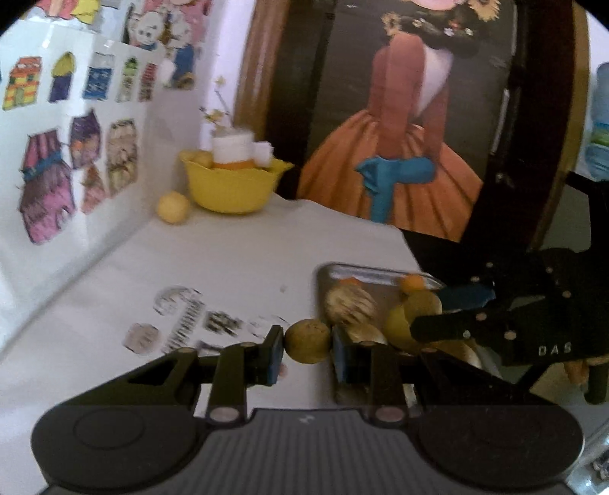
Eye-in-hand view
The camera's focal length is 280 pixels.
* **the spot at <147, 294> distance to camera:** 0.29 m
* **measured depth of the spot at <119, 351>:** 0.21 m
* **the spot at <122, 207> vs the spot at <332, 318> nearer:** the spot at <332, 318>
* **direct distance the spot at <110, 235>–the spot at <119, 351>:** 0.20 m
* **camera-to-spot at <90, 306> distance:** 0.24 m
* **far object the spot at <108, 82> vs the spot at <110, 235>:** the spot at <110, 235>
